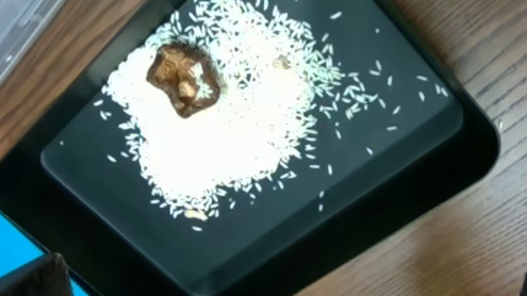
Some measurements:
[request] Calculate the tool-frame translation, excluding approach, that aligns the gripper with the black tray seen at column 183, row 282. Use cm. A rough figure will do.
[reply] left: 9, then down: 20
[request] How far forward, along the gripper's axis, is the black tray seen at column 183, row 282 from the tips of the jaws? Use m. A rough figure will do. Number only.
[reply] 0.20
